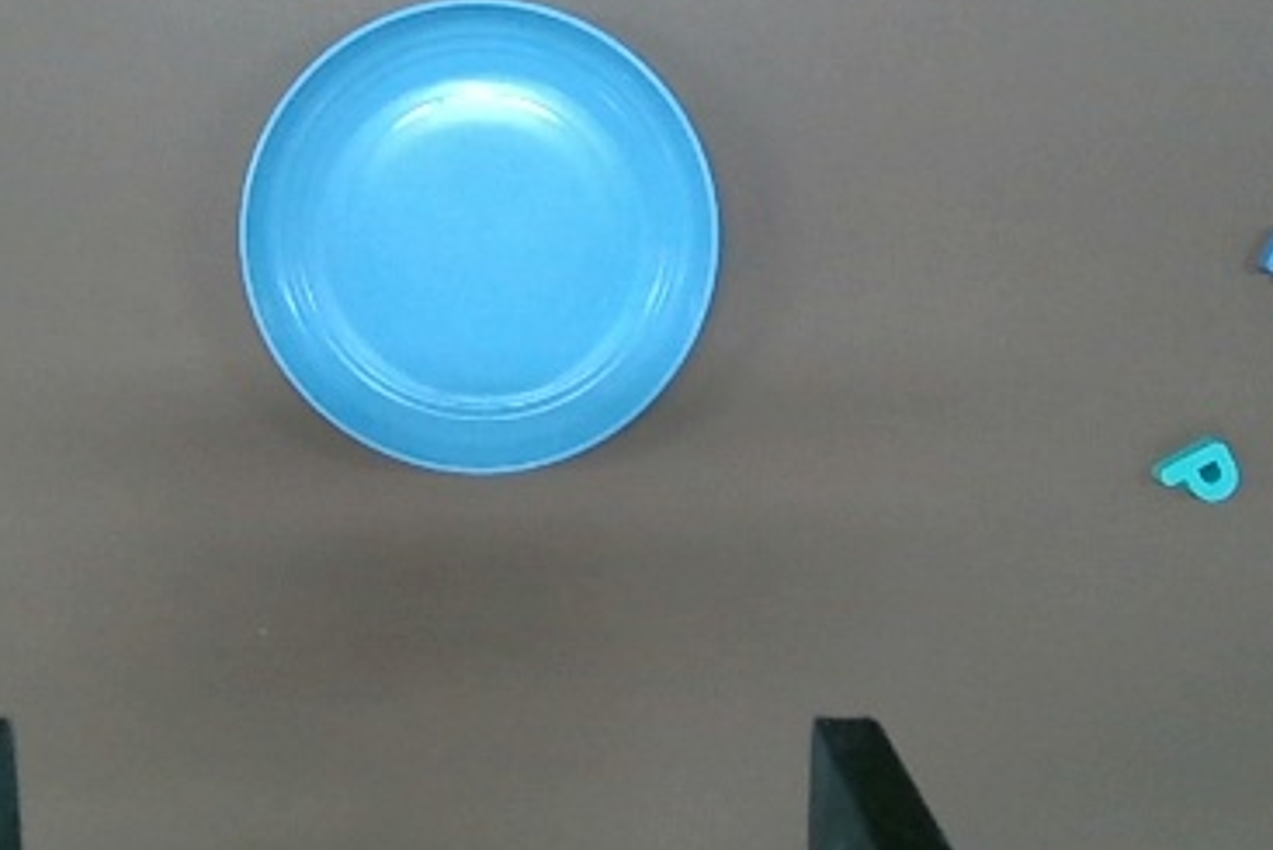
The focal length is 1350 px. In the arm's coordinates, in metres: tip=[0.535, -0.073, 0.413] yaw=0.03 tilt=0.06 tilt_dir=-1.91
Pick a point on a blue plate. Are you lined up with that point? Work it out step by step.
Blue plate: at (480, 192)
Spot straight below the gripper: (500, 246)
Gap right in the image ≈ -0.008 m
Gap up in the image ≈ 0.023 m
Image right, in the arm's axes = (cos(yaw), sin(yaw)) = (cos(0.03), sin(0.03)) = (1.000, 0.030)
Image up, in the arm's axes = (-sin(yaw), cos(yaw)) = (-0.030, 1.000)
Move = gap right * image right + gap up * image up = -0.008 * (1.000, 0.030) + 0.023 * (-0.030, 1.000) = (-0.009, 0.023) m
Target = tip + move = (0.535, -0.073) + (-0.009, 0.023) = (0.526, -0.050) m
Length of the move = sqrt((-0.009)^2 + 0.023^2) = 0.025 m
Lined up (within 0.02 m)? 0.025 >= 0.02, so no
